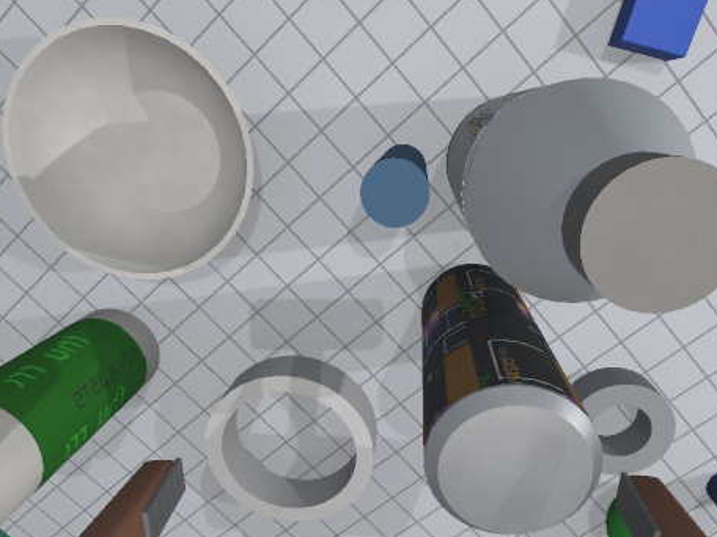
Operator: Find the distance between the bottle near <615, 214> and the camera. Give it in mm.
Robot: 91 millimetres
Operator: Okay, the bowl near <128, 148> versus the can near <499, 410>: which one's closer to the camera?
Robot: the can
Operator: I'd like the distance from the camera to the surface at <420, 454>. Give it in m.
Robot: 0.304 metres
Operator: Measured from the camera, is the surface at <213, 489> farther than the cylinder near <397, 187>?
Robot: yes
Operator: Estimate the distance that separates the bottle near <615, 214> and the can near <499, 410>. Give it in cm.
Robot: 7.1 centimetres
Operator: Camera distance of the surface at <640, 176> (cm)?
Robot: 8.9 centimetres
